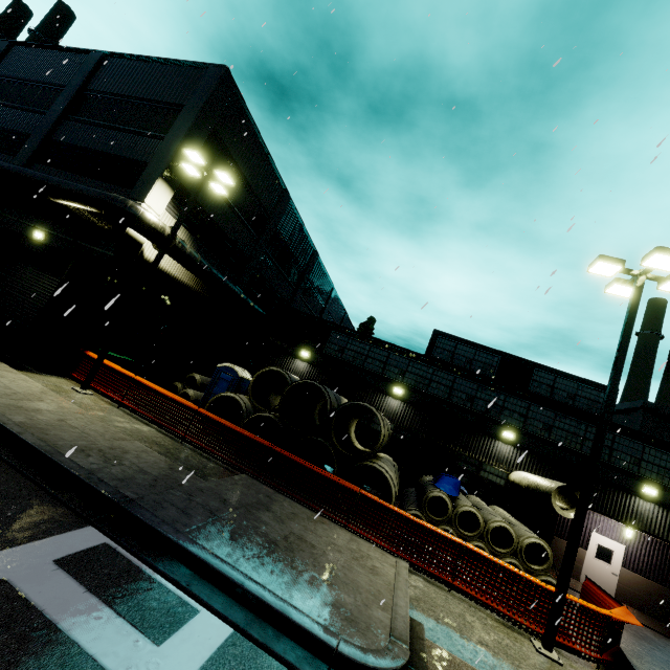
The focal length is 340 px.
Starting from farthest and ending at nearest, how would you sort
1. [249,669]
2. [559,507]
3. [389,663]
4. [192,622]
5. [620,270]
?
[559,507], [620,270], [389,663], [192,622], [249,669]

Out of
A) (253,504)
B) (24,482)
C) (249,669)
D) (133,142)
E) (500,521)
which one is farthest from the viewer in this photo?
(133,142)

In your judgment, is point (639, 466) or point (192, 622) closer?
point (192, 622)

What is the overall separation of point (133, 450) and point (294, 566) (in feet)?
16.6

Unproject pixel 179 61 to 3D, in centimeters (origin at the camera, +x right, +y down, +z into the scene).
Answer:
(-743, -1309, 1602)

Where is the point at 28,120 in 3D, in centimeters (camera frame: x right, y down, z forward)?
(-1601, -1119, 1752)

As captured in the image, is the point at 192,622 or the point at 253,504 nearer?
the point at 192,622

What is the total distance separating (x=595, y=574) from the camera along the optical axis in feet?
54.3

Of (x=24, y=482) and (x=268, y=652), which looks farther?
(x=24, y=482)

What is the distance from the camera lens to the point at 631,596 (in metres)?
16.0

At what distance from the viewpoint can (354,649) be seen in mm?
4742

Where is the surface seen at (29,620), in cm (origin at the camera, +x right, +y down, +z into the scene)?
(-321, 300, 352)

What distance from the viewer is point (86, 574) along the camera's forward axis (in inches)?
174

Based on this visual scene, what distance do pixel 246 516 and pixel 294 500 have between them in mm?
2673

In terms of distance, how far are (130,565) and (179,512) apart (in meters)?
1.54

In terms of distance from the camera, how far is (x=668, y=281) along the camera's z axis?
9148mm

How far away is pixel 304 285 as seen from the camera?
30297 mm

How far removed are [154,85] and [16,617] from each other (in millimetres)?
20446

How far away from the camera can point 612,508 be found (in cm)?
1552

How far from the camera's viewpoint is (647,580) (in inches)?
632

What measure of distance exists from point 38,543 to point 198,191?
42.2ft

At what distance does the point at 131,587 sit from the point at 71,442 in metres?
4.37

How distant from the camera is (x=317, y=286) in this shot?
111ft
